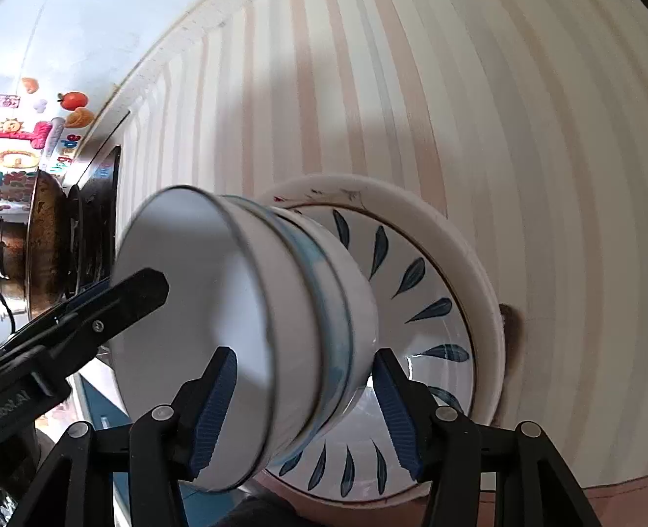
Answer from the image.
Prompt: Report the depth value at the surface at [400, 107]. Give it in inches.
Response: Approx. 7 in.

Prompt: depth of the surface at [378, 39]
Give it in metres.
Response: Approx. 0.17 m.

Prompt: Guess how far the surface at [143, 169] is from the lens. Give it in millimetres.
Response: Approx. 340 mm.

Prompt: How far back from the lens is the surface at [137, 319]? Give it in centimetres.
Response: Approx. 11 cm.

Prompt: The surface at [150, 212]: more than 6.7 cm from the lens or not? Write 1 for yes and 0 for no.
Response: 1

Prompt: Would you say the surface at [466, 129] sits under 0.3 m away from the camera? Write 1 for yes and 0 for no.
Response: 1

